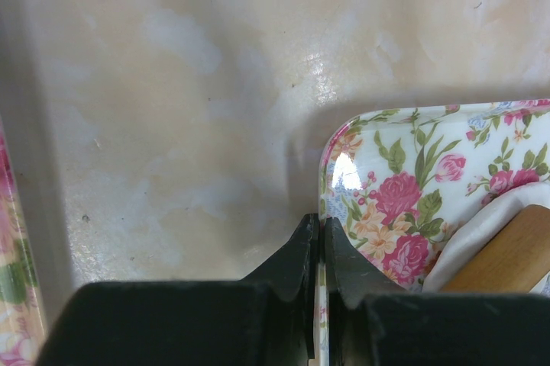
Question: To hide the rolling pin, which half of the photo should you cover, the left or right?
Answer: right

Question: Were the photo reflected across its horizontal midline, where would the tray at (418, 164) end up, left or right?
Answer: right

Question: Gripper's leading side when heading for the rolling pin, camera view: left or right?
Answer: right

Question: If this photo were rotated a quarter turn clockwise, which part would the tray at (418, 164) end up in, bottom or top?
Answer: bottom

